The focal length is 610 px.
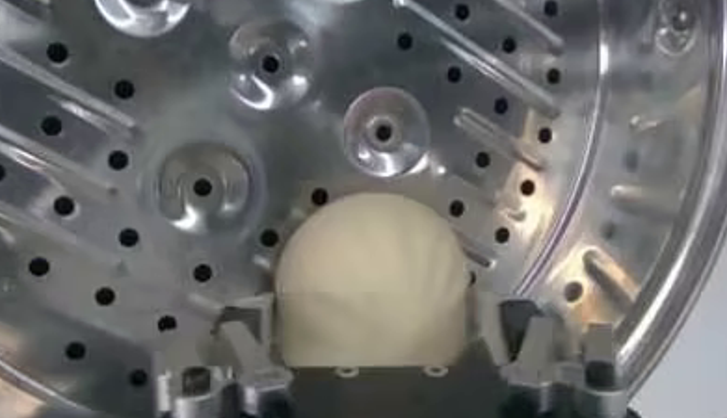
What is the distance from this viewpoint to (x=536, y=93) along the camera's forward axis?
242 mm

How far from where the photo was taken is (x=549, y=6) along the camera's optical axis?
24.6 centimetres

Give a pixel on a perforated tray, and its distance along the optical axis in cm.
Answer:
[214,58], 21.4 cm

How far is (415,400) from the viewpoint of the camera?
0.488 ft

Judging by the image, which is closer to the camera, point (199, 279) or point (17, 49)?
point (17, 49)

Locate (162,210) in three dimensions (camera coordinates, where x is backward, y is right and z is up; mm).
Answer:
(-220, -73, 0)

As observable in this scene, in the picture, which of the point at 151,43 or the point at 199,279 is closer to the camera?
the point at 151,43

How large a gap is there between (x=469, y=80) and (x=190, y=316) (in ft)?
0.47

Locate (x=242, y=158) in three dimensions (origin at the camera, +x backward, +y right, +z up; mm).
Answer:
(-224, -45, 19)

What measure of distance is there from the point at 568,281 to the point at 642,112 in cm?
7.1

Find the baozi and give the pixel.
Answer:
(372, 281)

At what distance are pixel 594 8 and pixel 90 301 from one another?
22.2 centimetres

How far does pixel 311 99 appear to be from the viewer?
0.23 m

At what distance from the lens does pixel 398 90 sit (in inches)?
9.28

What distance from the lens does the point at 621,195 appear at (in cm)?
23.3

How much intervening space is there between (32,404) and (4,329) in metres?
0.03

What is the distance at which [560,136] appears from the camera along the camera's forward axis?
0.25 metres

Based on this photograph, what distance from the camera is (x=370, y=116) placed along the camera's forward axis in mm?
234
